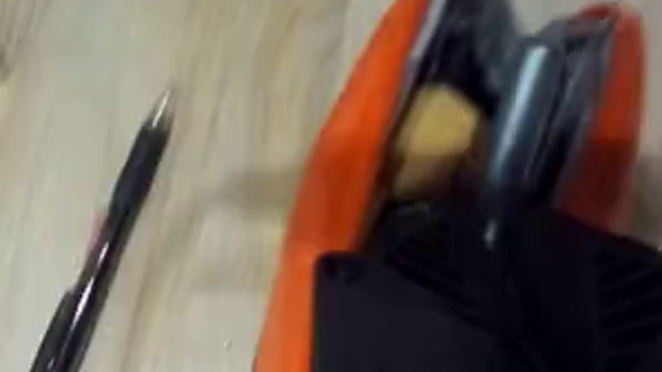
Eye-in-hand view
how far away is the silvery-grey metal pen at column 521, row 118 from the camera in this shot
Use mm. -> 185 millimeters
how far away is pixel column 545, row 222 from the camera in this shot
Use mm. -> 180 millimeters
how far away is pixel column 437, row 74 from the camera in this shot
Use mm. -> 248 millimeters
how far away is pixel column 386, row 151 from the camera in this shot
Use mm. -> 204 millimeters
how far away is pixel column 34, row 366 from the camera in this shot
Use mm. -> 310 millimeters
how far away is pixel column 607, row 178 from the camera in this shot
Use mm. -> 208 millimeters
